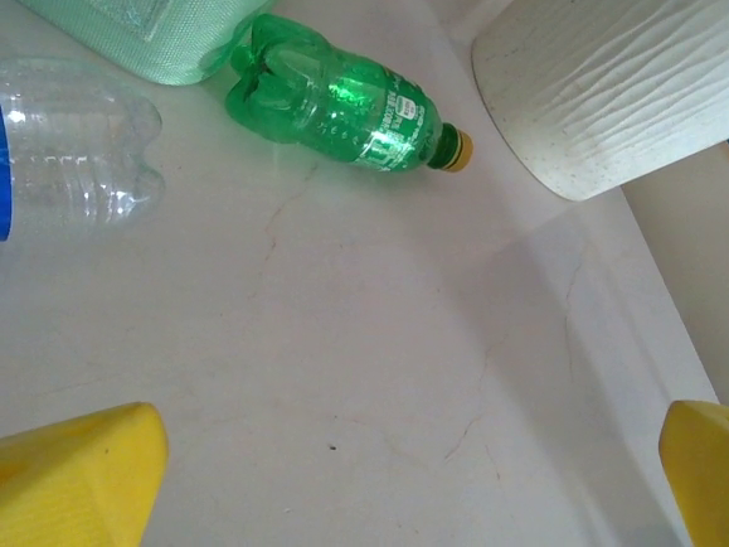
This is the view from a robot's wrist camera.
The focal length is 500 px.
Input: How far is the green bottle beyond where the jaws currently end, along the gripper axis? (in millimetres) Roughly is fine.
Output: About 184 millimeters
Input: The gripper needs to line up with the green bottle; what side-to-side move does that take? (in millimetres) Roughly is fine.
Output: Left: 49 millimeters
